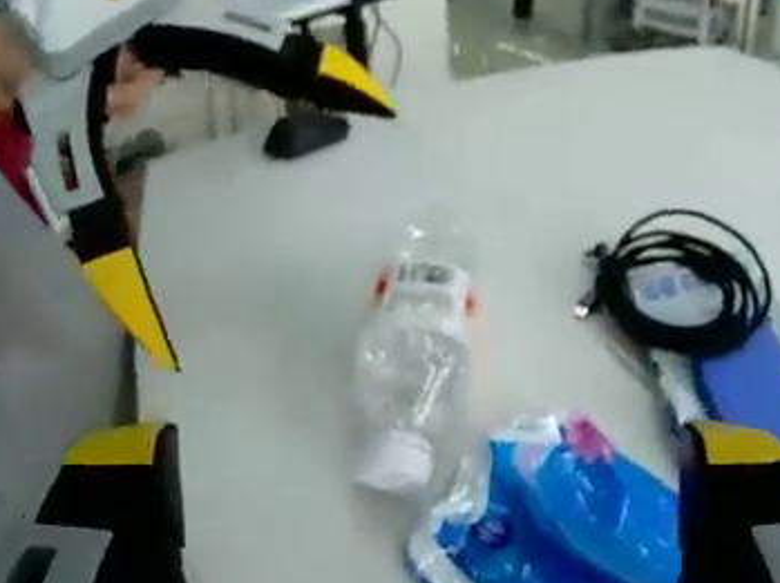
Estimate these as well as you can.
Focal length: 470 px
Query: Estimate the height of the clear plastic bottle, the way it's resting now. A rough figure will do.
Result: It's 0.05 m tall.
